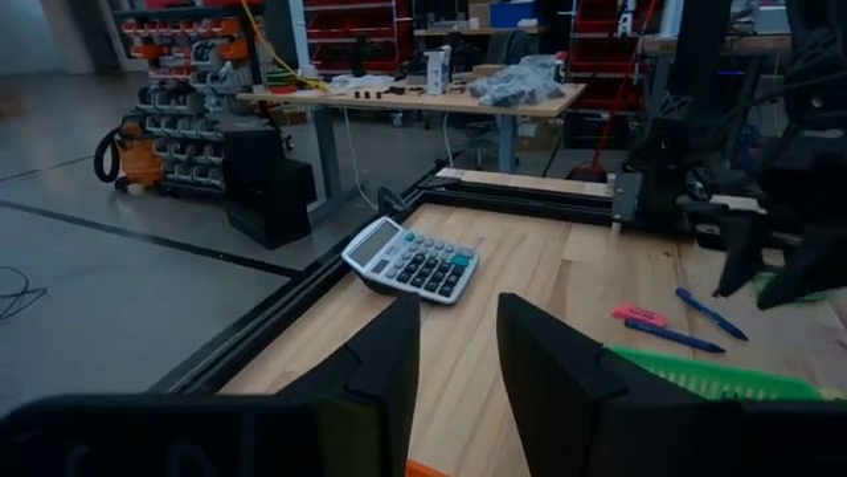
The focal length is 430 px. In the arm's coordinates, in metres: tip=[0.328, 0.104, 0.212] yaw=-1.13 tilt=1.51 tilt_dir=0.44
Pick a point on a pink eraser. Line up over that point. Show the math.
Pink eraser: at (625, 312)
Where the gripper would land: below the image
Gap right in the image ≈ 0.190 m
Gap up in the image ≈ 0.287 m
Image right, in the arm's axes = (cos(yaw), sin(yaw)) = (cos(-1.13), sin(-1.13)) = (0.427, -0.904)
Image up, in the arm's axes = (-sin(yaw), cos(yaw)) = (0.904, 0.427)
Move = gap right · image right + gap up · image up = 0.190 · (0.427, -0.904) + 0.287 · (0.904, 0.427) = (0.341, -0.049) m
Goal = tip + move = (0.328, 0.104) + (0.341, -0.049) = (0.669, 0.055) m
Distance to move = √(0.341² + (-0.049)²) = 0.345 m
Lined up before the move (within 0.02 m)? 0.345 ≥ 0.02, so no
